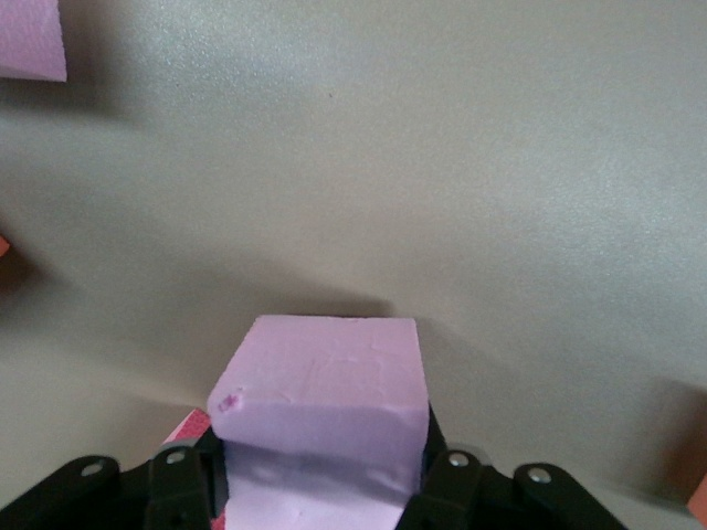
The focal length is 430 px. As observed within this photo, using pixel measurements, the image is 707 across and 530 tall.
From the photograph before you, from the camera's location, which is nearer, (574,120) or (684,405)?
(574,120)

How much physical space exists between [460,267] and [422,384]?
0.070 meters

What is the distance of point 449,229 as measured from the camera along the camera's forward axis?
17.8 cm

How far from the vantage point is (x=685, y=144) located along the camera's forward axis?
16.4cm

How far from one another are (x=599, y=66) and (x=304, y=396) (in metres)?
0.158

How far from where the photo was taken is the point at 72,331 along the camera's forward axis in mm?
201

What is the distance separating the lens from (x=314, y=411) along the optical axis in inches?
4.60

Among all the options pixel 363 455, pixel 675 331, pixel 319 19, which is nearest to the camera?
pixel 363 455

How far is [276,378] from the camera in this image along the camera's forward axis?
0.130 metres

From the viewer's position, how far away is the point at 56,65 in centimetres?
16.6

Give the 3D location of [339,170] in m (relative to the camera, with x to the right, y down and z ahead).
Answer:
(-0.007, -0.040, 0.174)

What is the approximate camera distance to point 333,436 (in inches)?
4.65

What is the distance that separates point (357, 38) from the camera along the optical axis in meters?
0.161

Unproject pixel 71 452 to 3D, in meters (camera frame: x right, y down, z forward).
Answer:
(-0.148, 0.094, 0.219)

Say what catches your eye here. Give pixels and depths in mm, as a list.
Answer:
- light pink block (326, 410): 116 mm

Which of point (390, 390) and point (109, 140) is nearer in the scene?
point (390, 390)

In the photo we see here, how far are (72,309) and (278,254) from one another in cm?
10.3

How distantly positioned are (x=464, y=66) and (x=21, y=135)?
0.604 ft
